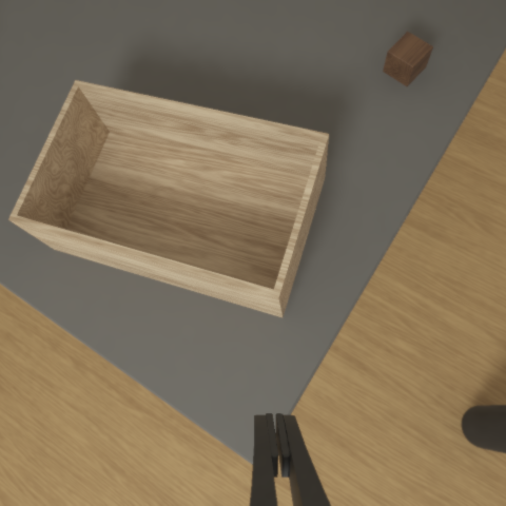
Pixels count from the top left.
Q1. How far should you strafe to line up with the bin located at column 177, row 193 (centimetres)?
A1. I'd say 6.6 centimetres left.

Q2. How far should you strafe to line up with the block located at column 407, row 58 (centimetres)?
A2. I'd say 14.8 centimetres right.

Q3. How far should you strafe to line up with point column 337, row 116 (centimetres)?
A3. I'd say 8.9 centimetres right.

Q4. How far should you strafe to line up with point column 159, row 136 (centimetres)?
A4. I'd say 8.4 centimetres left.

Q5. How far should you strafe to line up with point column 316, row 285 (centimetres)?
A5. I'd say 6.0 centimetres right.

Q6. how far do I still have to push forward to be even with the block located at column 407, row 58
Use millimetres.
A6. Roughly 360 millimetres.

